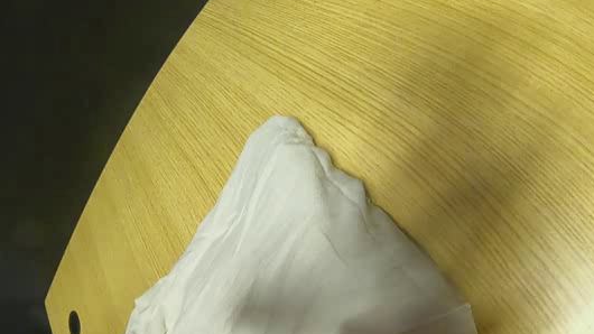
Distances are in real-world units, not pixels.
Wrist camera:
From pixel <167, 72> to pixel <14, 100> it is 209 millimeters.
The range from the camera to pixel <252, 156> is 273 millimeters.
From pixel <141, 203> to pixel <248, 161> it is 206 millimeters.
The depth of pixel <248, 161> is 277 millimeters.
The z-distance from the camera to pixel <426, 317> is 165 millimeters.
Along the optical axis, pixel <167, 72> lies beyond pixel <461, 172> by 244 millimeters.
The range from the camera to pixel <14, 100> is 331 millimeters.
The depth of pixel <141, 203> is 406 millimeters.
